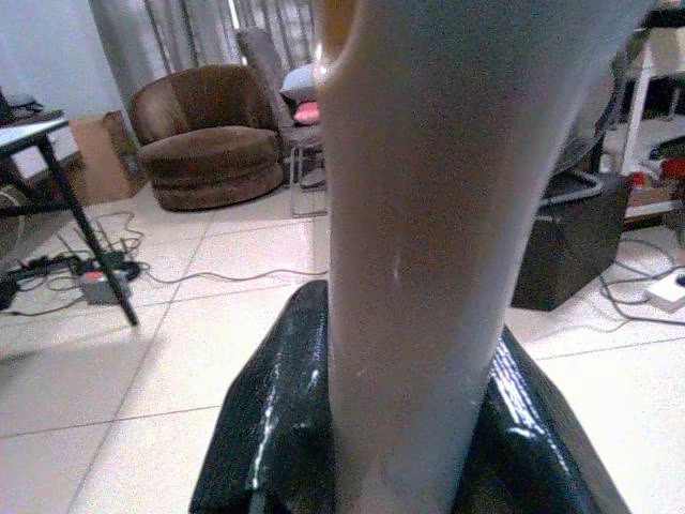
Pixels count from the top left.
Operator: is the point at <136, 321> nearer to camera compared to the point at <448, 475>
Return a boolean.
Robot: false
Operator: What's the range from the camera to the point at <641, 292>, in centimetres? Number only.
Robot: 118.9
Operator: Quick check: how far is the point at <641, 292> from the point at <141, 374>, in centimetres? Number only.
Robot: 138.0
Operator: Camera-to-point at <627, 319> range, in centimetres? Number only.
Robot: 110.9
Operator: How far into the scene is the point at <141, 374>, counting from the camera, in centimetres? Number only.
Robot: 118.9
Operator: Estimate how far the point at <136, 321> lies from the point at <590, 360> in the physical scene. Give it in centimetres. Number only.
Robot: 129.2
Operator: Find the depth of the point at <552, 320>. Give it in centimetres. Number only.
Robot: 114.3
